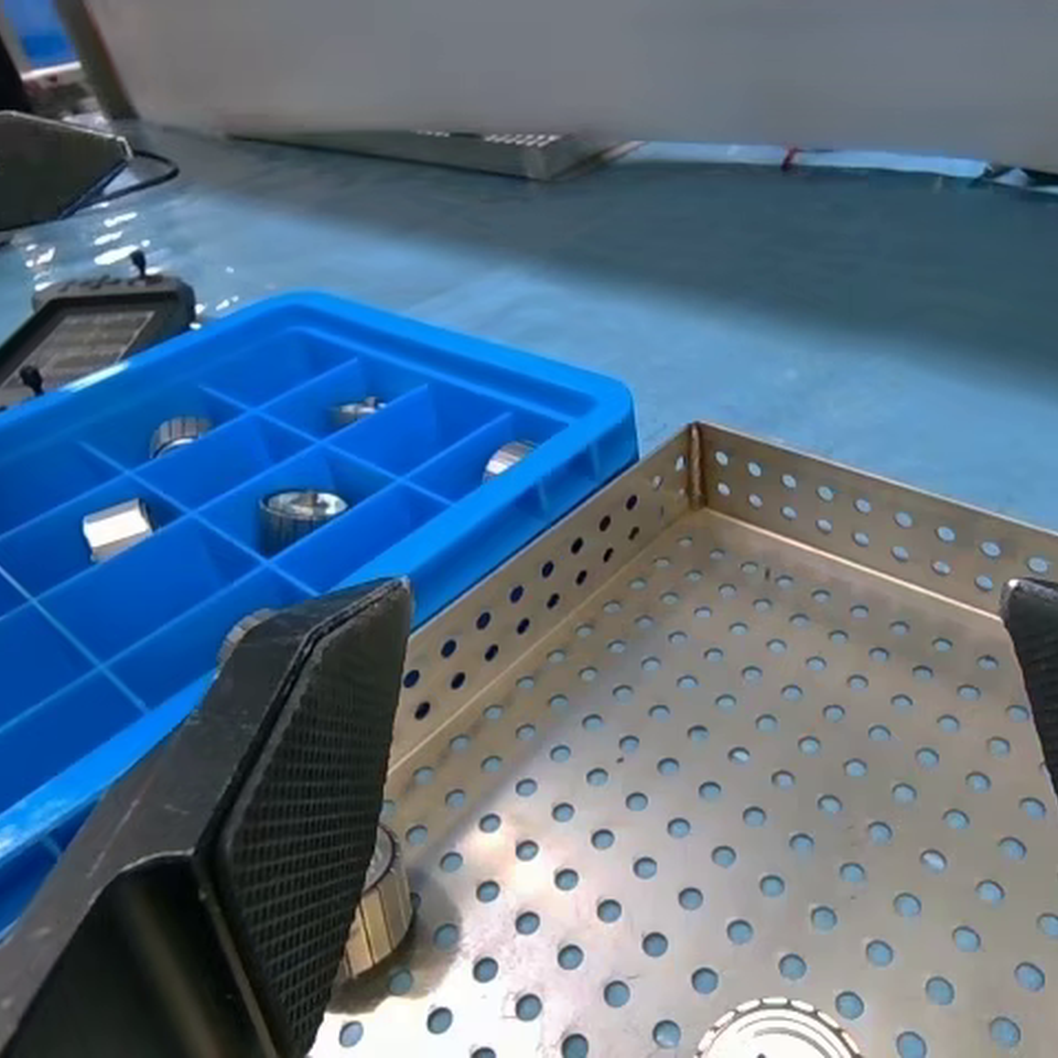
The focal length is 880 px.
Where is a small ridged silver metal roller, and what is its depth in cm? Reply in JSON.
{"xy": [292, 512], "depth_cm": 31.7}
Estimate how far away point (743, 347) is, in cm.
45.0
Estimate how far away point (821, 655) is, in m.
0.275
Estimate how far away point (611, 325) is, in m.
0.491
